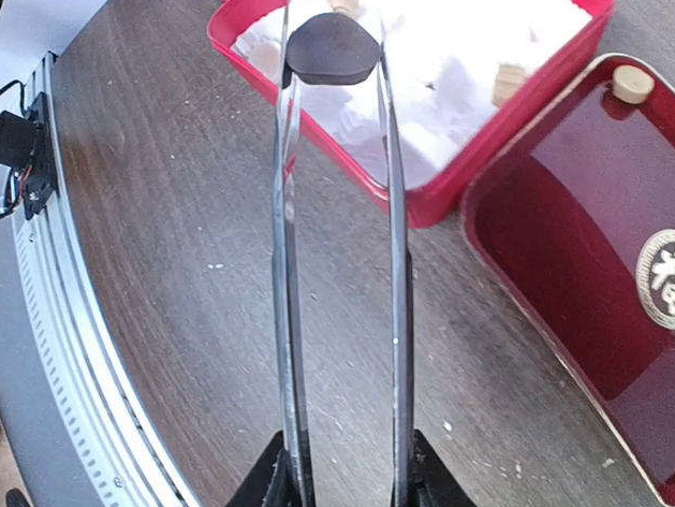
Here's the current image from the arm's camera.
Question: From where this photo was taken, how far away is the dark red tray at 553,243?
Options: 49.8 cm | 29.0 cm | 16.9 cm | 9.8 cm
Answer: 16.9 cm

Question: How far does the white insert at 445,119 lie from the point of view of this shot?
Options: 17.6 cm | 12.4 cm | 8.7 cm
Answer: 17.6 cm

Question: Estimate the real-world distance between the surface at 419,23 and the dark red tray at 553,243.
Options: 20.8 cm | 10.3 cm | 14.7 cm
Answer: 14.7 cm

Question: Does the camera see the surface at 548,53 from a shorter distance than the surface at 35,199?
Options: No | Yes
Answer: Yes

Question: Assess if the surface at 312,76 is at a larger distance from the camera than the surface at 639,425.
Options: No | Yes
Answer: No

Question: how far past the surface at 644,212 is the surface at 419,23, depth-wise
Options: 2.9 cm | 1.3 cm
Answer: 2.9 cm

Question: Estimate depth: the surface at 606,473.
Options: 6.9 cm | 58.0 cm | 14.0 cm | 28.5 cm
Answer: 14.0 cm

